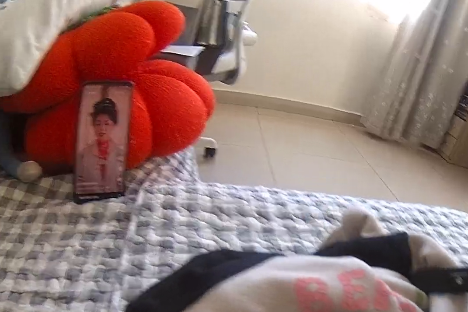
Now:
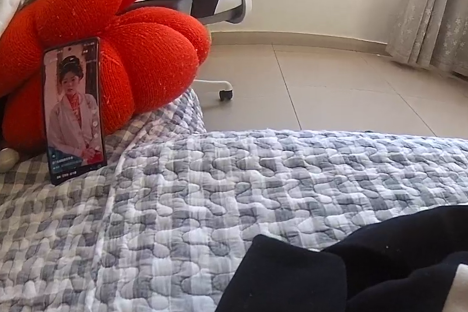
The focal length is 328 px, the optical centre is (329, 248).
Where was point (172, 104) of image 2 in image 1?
[177, 154]
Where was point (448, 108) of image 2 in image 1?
[415, 179]
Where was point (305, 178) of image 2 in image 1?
[292, 228]
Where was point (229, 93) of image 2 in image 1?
[213, 151]
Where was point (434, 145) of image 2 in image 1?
[397, 208]
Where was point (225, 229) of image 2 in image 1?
hidden
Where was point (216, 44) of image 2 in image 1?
hidden
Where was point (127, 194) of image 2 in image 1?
[147, 222]
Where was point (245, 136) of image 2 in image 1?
[243, 189]
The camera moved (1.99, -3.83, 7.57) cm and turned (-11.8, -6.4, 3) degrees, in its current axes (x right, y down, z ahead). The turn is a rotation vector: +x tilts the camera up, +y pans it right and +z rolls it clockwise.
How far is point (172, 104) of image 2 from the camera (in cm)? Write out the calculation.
In image 1: (177, 154)
Lens distortion: too large to triangulate
Estimated depth: about 45.6 cm
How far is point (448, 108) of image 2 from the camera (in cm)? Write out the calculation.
In image 1: (415, 179)
Lens distortion: too large to triangulate
Estimated depth: about 163.2 cm
